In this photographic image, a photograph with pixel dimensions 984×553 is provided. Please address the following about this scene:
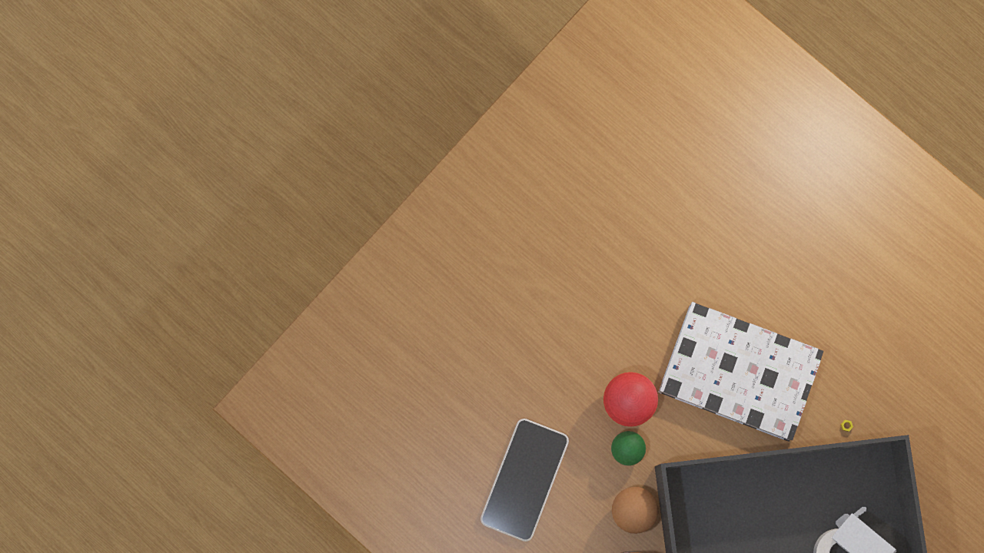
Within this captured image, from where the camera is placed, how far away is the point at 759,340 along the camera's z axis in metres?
1.994

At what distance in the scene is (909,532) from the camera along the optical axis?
1956mm

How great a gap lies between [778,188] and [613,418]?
1.213ft

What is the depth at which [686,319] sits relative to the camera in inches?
78.66

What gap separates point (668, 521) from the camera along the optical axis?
6.263 ft

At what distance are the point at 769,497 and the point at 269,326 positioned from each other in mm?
1020

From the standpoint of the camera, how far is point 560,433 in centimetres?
199.1

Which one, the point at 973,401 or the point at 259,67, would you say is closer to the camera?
the point at 973,401

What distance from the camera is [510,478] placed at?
198.2cm

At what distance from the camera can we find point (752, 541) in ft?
6.483

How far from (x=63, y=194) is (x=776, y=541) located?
1390mm

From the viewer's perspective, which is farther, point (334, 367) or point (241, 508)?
point (241, 508)

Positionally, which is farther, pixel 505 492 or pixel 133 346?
pixel 133 346

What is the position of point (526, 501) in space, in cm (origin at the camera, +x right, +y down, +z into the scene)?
(4.3, 27.8, 197.8)

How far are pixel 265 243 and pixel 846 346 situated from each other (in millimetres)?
1088

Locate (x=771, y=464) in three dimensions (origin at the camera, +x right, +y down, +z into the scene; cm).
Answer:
(34.7, 23.3, 199.1)

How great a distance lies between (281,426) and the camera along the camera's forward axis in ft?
6.563
